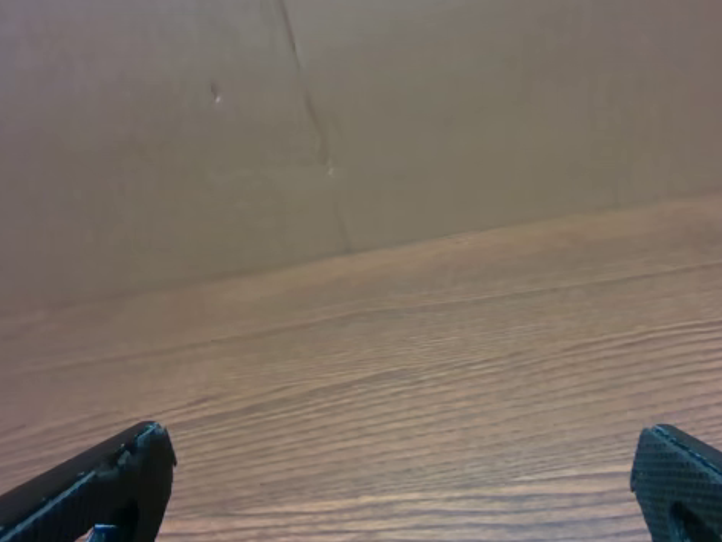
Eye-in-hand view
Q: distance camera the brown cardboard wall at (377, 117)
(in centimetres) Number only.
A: 58
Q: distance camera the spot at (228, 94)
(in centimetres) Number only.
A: 58
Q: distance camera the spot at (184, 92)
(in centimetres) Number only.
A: 58
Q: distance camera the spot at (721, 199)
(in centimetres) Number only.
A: 54
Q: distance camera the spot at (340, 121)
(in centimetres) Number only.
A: 58
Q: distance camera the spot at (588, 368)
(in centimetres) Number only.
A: 36
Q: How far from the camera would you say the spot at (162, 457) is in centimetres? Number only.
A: 10
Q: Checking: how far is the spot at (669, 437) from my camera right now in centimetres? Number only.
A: 8
